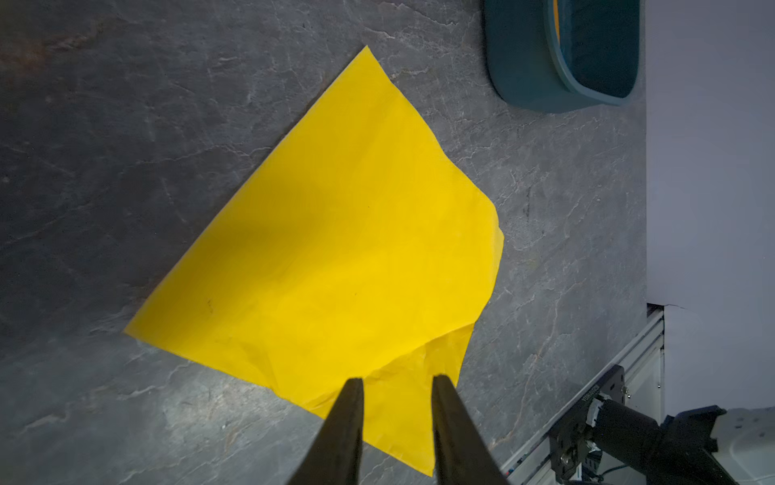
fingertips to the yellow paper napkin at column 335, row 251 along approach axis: 94 mm.
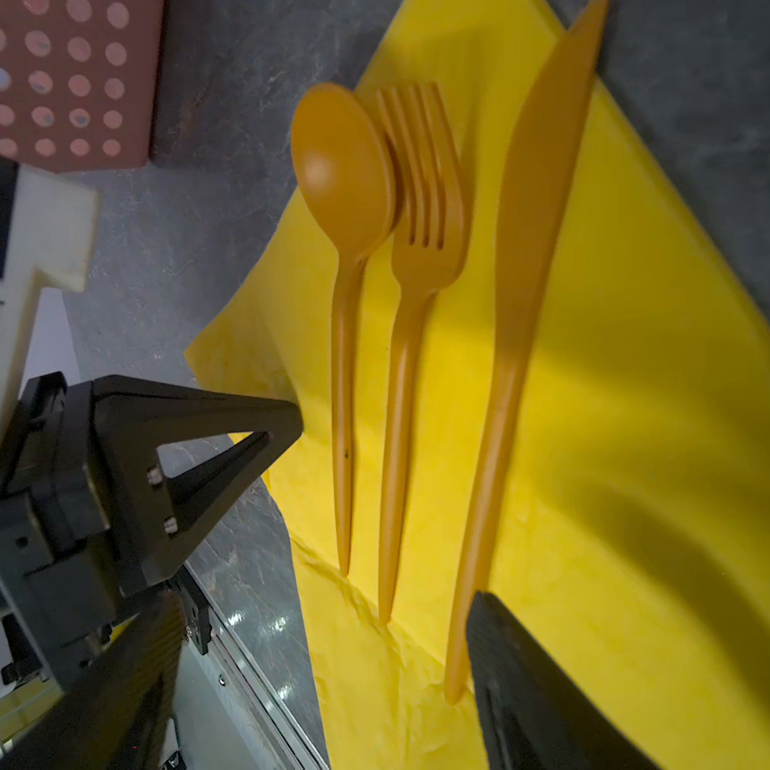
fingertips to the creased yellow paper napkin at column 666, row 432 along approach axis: 11 mm.
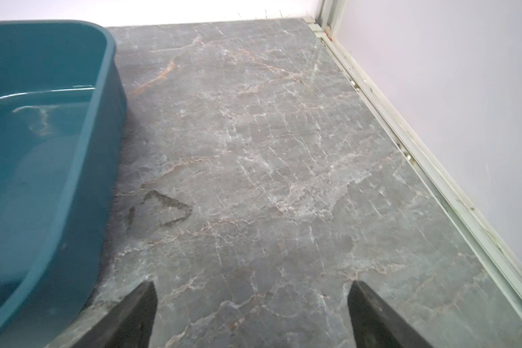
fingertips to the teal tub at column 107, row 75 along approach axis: 116 mm.
